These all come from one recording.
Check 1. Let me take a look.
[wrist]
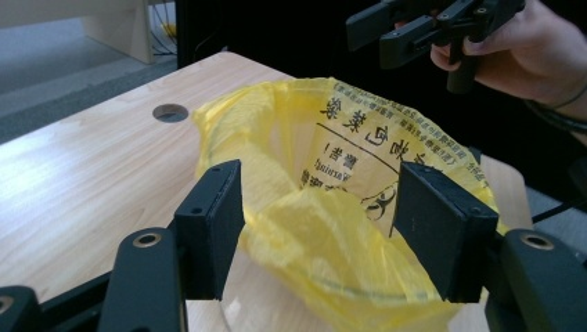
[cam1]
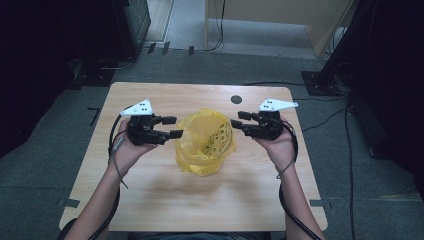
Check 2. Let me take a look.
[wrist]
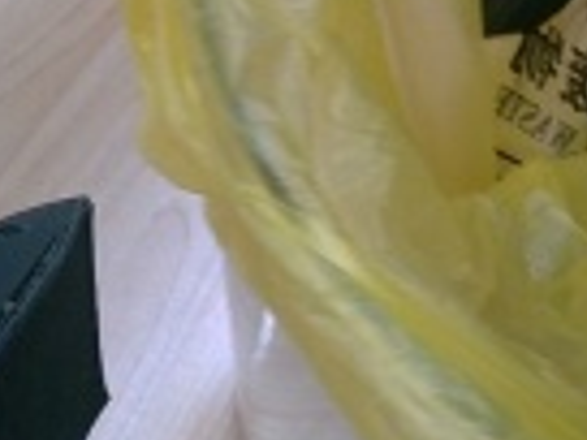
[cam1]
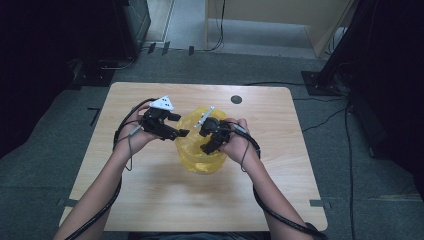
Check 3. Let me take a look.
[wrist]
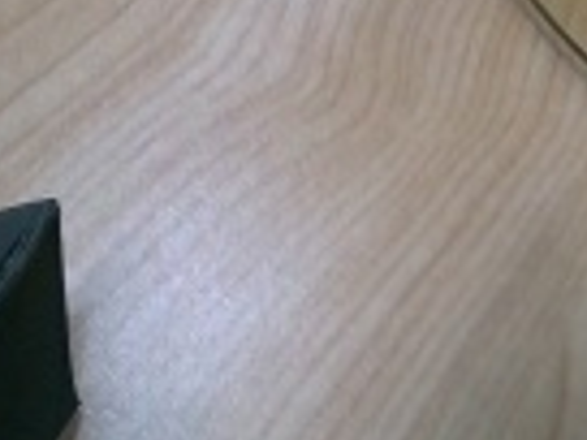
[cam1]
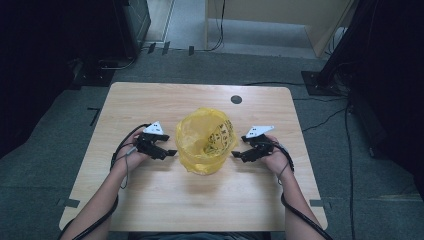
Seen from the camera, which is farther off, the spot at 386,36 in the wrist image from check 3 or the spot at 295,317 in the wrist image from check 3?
the spot at 386,36 in the wrist image from check 3
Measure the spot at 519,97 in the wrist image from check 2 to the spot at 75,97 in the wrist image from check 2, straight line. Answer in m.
0.154 meters
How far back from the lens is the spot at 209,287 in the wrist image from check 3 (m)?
0.113 meters
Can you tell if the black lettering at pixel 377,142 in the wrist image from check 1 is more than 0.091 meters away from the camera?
yes
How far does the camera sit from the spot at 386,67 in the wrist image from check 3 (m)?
0.131 meters
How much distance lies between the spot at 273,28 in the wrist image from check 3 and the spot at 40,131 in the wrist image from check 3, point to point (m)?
0.036 meters
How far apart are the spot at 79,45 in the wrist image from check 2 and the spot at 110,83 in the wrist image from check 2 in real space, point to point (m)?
0.019 meters
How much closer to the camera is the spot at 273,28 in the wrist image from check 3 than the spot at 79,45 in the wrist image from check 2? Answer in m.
0.168 meters
